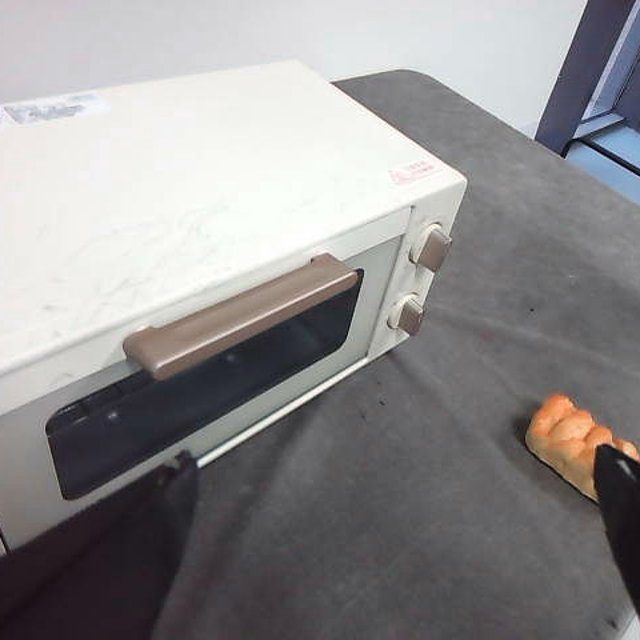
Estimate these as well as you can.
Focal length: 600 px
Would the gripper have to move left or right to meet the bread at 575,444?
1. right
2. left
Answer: 1. right
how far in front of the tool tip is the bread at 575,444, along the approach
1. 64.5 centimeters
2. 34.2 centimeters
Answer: 2. 34.2 centimeters
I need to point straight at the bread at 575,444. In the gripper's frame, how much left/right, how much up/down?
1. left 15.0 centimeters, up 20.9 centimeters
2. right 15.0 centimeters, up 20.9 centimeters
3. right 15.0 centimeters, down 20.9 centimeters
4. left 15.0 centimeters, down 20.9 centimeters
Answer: 3. right 15.0 centimeters, down 20.9 centimeters
